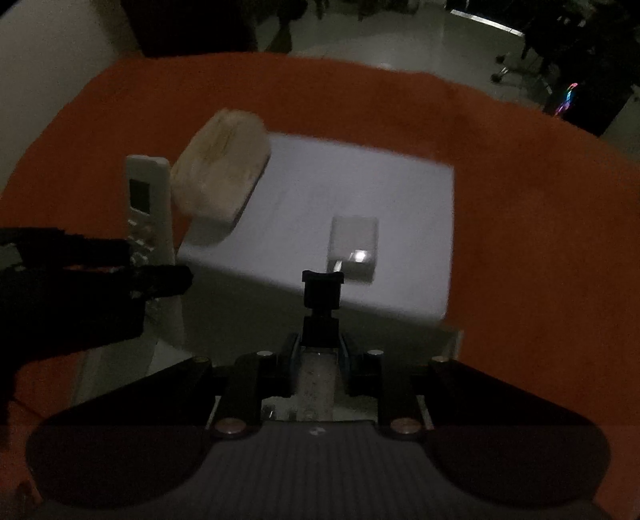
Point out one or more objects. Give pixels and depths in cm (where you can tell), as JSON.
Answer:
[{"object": "remote", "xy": [148, 208]}, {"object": "sheet", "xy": [400, 192], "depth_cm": 40.4}, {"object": "black cap", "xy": [322, 288], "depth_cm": 13.2}, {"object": "small white box", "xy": [354, 248], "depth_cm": 35.2}, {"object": "tissue pack", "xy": [220, 176], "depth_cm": 35.3}]

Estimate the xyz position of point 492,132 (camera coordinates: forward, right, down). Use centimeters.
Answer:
(47.2, 33.0, -27.4)

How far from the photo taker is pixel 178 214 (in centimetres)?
45.0

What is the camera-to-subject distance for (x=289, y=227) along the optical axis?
383 millimetres

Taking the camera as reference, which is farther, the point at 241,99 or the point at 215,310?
the point at 241,99

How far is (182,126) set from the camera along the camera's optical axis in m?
0.543

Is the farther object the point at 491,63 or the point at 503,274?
the point at 491,63

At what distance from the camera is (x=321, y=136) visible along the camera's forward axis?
487 mm

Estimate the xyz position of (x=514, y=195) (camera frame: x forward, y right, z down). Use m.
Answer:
(0.418, 0.321, -0.130)

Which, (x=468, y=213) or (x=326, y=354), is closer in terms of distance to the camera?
(x=326, y=354)

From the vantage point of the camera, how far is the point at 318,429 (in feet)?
0.186

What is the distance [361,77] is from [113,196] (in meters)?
0.588

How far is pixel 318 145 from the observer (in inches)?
17.71

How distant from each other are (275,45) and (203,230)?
57.40 inches

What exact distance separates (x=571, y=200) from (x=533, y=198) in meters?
0.101

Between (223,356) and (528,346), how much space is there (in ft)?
1.341

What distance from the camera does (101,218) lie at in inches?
18.56

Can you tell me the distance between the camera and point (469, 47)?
146.4cm
